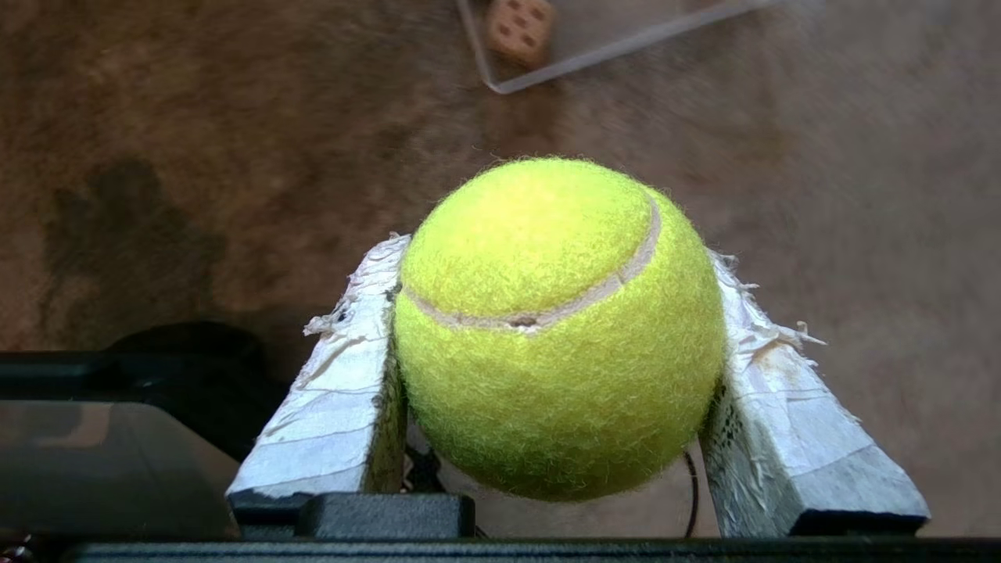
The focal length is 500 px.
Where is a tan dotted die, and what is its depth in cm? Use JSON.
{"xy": [520, 29], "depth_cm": 42.1}
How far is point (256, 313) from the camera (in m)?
0.538
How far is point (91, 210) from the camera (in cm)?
52.4
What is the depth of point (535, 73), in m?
0.467
